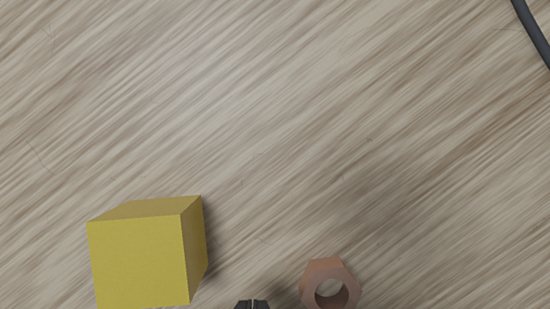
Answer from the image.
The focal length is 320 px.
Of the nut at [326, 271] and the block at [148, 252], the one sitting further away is the nut.
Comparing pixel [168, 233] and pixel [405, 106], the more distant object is pixel [405, 106].
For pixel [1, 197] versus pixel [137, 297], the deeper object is pixel [1, 197].
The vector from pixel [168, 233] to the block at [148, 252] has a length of 1.1 cm.
